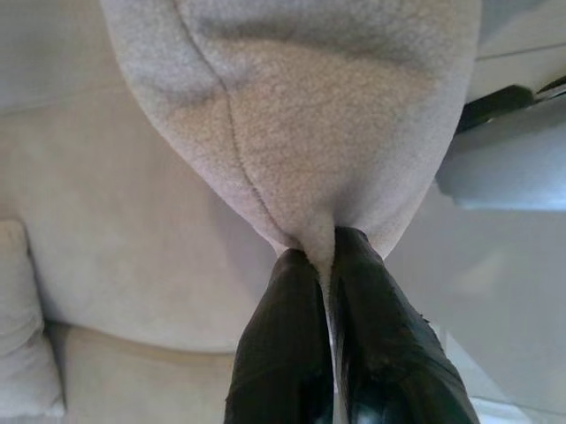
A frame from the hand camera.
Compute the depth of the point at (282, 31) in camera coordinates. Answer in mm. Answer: Maybe 62 millimetres.
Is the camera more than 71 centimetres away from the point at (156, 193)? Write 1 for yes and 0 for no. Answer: 0
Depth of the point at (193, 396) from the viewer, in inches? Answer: The point at (193, 396) sits about 16.1 inches away.
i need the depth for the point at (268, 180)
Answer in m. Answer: Approximately 0.068 metres.
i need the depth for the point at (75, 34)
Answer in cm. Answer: The camera is 29.4 centimetres from the point at (75, 34).
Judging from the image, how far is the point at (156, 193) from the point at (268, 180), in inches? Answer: The distance is about 10.9 inches.
